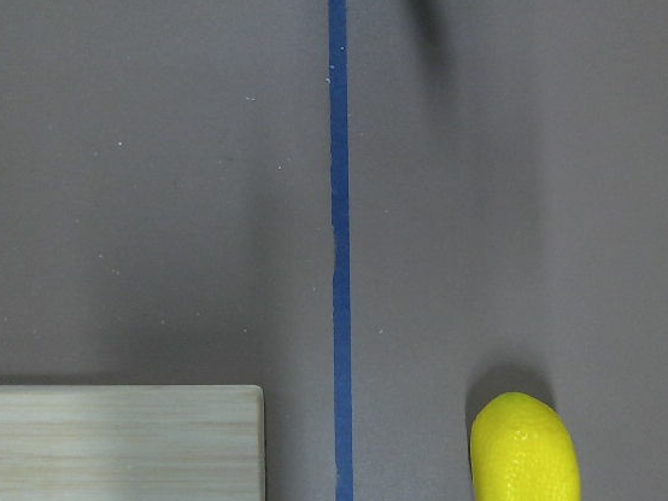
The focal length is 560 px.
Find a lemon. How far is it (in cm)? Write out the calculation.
Location: (525, 471)
Edge pixels: (472, 469), (578, 469)
Size in the image = 578 - 472 = 106 px
Actual size ≈ 5.3 cm
Distance = focal length × actual size / size in the image = 560 × 5.3 / 106 = 28.0 cm
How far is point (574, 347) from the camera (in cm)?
32.2
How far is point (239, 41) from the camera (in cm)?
31.9
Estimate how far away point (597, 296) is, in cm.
32.2
